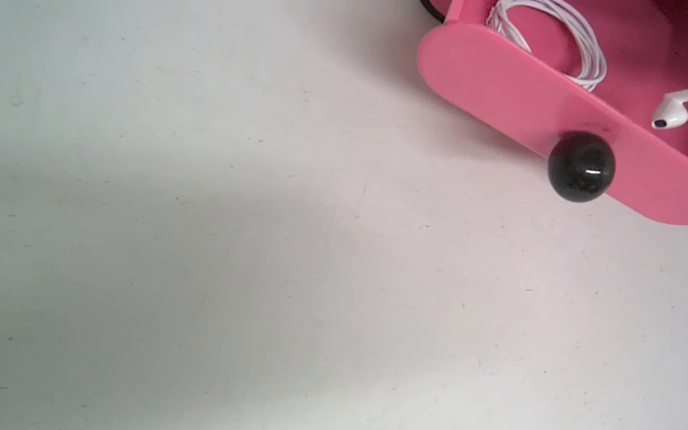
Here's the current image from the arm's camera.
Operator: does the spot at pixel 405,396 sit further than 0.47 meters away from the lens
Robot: no
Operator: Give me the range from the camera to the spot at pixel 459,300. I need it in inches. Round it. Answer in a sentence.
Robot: The spot at pixel 459,300 sits 10 inches from the camera.
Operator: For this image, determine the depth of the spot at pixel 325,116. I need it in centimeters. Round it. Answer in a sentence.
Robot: The spot at pixel 325,116 appears at a camera distance of 27 centimeters.
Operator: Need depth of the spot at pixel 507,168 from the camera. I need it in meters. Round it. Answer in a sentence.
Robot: Measured from the camera, the spot at pixel 507,168 is 0.30 meters away.
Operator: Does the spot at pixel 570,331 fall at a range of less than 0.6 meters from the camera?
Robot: yes
